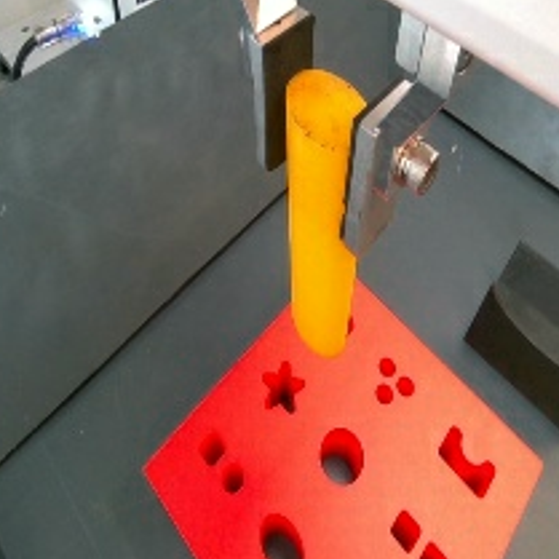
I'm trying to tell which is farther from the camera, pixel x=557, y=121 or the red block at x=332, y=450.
pixel x=557, y=121

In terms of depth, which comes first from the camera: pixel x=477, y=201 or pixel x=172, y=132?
pixel x=172, y=132

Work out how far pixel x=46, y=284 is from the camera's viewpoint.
39.3 cm

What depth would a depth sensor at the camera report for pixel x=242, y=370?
37.0 cm

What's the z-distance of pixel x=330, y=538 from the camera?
30.9 cm

